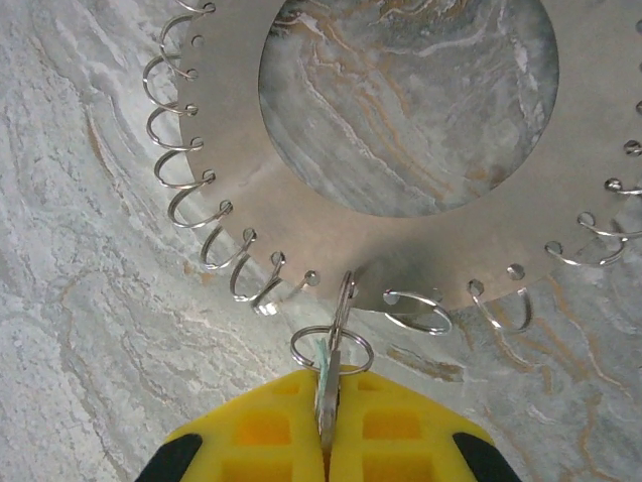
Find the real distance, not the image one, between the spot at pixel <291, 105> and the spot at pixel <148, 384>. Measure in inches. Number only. 4.3
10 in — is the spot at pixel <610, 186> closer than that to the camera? Yes
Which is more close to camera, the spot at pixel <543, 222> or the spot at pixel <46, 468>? spot at pixel <543, 222>
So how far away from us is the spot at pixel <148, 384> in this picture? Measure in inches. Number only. 5.5
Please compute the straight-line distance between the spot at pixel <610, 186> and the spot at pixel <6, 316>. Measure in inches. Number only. 8.3
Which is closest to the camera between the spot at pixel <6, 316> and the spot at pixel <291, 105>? spot at pixel <291, 105>
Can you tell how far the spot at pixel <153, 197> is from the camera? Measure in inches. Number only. 5.4
